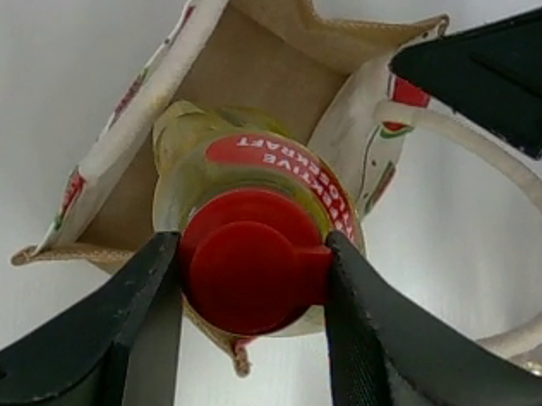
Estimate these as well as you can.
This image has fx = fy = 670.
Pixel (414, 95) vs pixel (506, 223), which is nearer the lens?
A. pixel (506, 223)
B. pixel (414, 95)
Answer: B
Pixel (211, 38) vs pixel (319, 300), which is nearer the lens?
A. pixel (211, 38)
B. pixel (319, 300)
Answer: B
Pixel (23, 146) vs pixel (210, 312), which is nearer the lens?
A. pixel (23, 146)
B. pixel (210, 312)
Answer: B
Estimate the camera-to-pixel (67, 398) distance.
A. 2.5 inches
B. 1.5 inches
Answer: A
